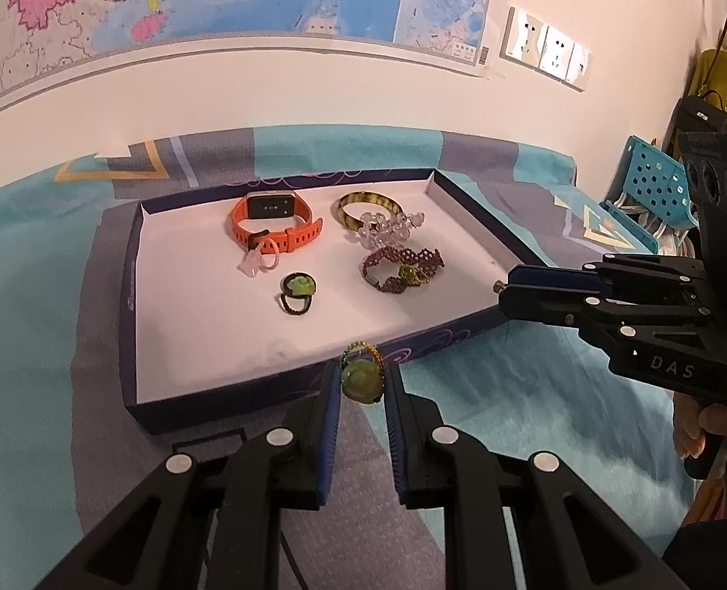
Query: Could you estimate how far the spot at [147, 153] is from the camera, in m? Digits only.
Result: 0.273
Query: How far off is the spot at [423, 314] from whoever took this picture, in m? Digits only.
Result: 0.225
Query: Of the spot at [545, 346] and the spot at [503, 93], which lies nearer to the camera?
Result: spot at [545, 346]
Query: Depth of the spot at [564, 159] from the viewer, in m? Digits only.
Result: 0.542
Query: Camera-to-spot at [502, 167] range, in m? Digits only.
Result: 0.490
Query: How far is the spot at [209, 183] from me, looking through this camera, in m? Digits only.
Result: 0.329
